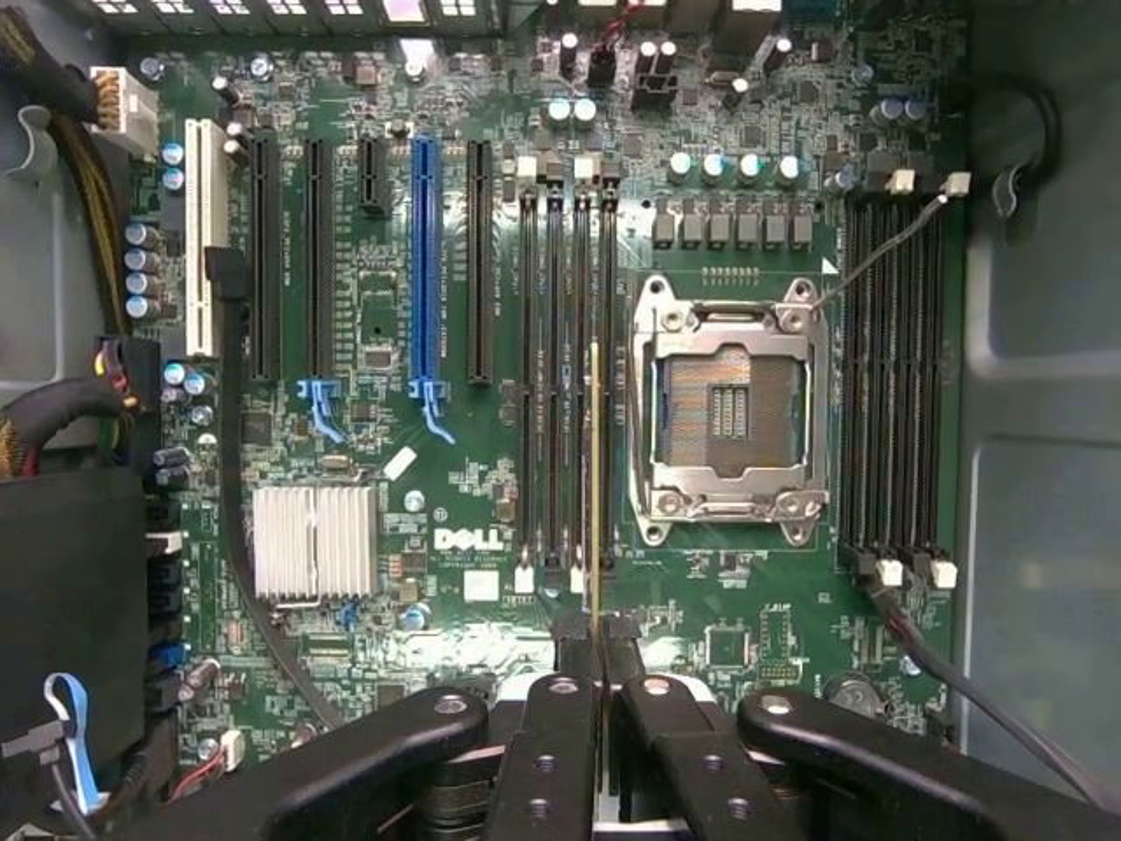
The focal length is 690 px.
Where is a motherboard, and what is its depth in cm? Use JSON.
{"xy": [563, 377], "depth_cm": 26.4}
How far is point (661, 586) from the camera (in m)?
0.271
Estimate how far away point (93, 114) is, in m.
0.222
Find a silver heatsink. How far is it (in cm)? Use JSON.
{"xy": [312, 533], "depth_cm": 26.2}
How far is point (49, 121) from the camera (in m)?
0.227
